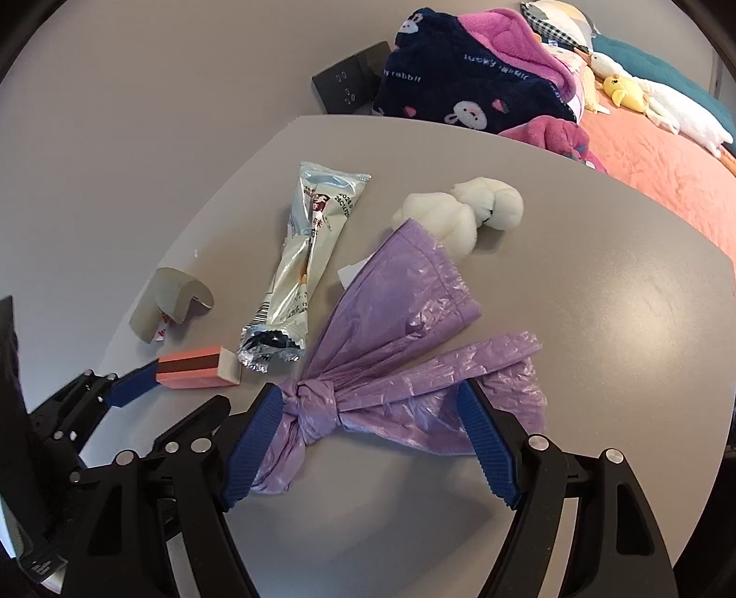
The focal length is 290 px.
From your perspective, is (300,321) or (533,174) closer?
(300,321)

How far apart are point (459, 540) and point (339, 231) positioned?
7.12 inches

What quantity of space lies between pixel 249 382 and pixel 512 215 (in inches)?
6.83

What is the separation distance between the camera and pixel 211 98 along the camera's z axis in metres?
0.21

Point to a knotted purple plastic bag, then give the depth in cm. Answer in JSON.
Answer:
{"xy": [396, 361], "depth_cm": 12.6}

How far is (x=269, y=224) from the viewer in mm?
212

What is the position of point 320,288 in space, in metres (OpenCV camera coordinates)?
(-0.027, -0.006, 0.167)

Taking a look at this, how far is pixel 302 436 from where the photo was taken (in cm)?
11.7

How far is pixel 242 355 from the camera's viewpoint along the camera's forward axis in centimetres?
13.3

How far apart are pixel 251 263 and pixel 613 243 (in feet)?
0.80

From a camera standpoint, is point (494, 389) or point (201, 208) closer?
point (494, 389)

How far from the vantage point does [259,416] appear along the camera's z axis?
0.288ft

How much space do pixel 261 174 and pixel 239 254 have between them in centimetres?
10.4

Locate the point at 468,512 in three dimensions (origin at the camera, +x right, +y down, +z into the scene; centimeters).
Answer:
(4.3, 9.1, 9.3)

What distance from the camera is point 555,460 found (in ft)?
0.19

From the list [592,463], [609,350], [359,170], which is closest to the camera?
[592,463]

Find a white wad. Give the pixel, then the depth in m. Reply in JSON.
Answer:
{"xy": [462, 213], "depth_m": 0.136}

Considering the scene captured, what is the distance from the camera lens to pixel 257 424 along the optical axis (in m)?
0.09

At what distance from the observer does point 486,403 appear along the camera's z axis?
0.297 feet
